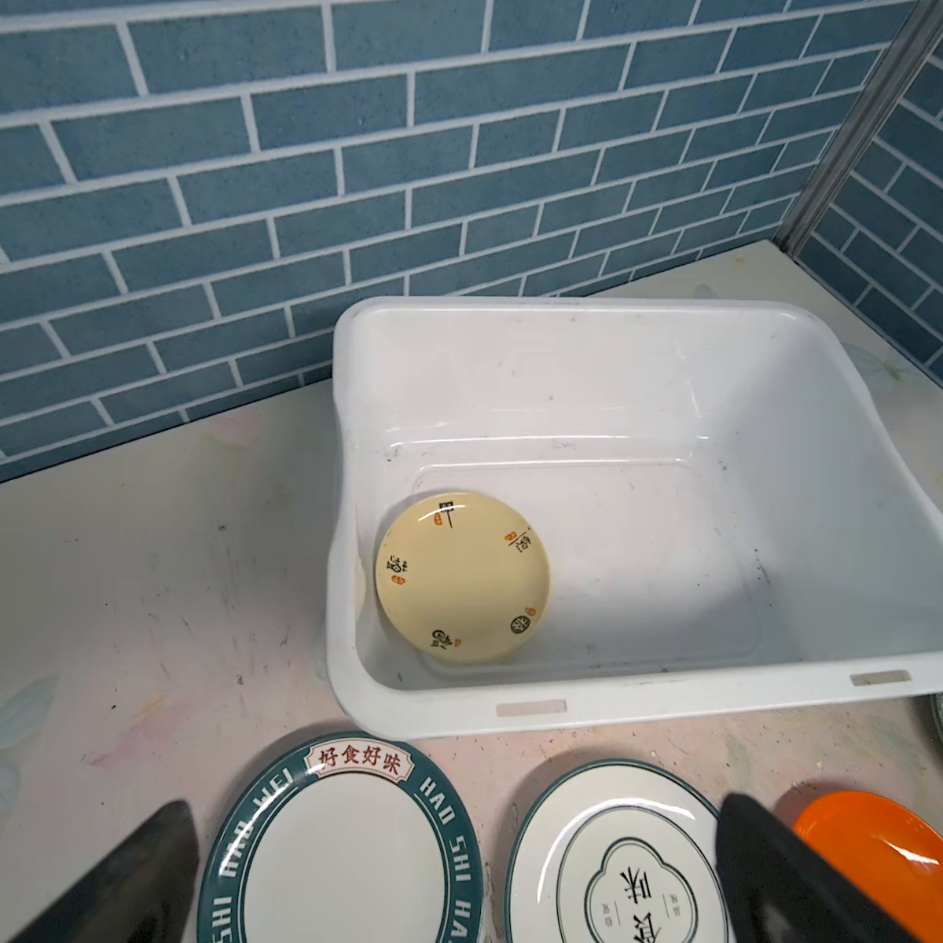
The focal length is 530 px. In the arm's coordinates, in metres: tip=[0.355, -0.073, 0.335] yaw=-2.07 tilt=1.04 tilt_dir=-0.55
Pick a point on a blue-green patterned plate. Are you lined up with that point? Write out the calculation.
Blue-green patterned plate: at (344, 853)
Spot straight below the gripper: (407, 867)
Error right in the image ≈ -0.043 m
Error up in the image ≈ 0.008 m
Image right, in the arm's axes = (cos(yaw), sin(yaw)) = (cos(-2.07), sin(-2.07)) = (-0.479, -0.878)
Image up, in the arm's axes = (-sin(yaw), cos(yaw)) = (0.878, -0.479)
Move = error right × image right + error up × image up = -0.043 × (-0.479, -0.878) + 0.008 × (0.878, -0.479) = (0.028, 0.034) m
Target = tip + move = (0.355, -0.073) + (0.028, 0.034) = (0.383, -0.039) m
Length of the move = √(0.028² + 0.034²) = 0.044 m
Lined up (within 0.02 m)? 0.044 ≥ 0.02, so no
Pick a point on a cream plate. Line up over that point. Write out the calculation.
Cream plate: at (460, 571)
Spot straight below the gripper: (407, 867)
Error right in the image ≈ 0.038 m
Error up in the image ≈ 0.206 m
Image right, in the arm's axes = (cos(yaw), sin(yaw)) = (cos(-2.07), sin(-2.07)) = (-0.479, -0.878)
Image up, in the arm's axes = (-sin(yaw), cos(yaw)) = (0.878, -0.479)
Move = error right × image right + error up × image up = 0.038 × (-0.479, -0.878) + 0.206 × (0.878, -0.479) = (0.163, -0.132) m
Target = tip + move = (0.355, -0.073) + (0.163, -0.132) = (0.518, -0.205) m
Length of the move = √(0.163² + (-0.132)²) = 0.210 m
Lined up already (within 0.02 m)? 0.210 ≥ 0.02, so no
